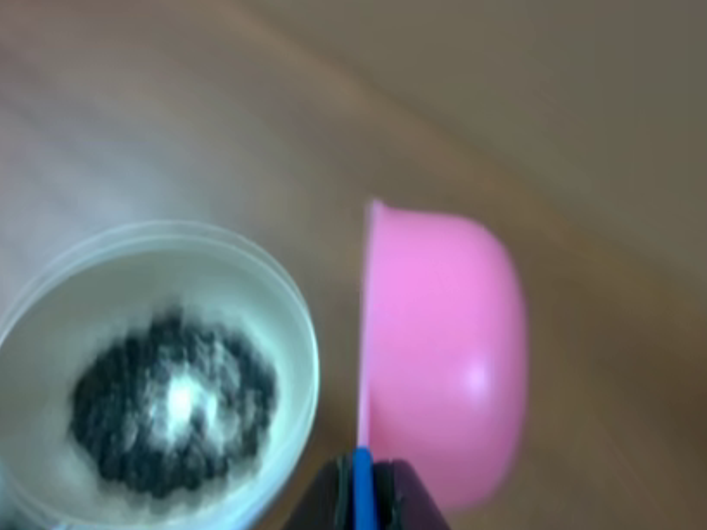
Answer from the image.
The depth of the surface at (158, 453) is 12.6 inches.
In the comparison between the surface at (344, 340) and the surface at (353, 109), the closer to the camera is the surface at (344, 340).
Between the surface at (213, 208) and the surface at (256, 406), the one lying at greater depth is the surface at (213, 208).
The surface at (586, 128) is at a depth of 16.6 inches.
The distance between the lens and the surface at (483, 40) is 17.0 inches.
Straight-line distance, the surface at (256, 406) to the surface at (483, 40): 12.5 inches.
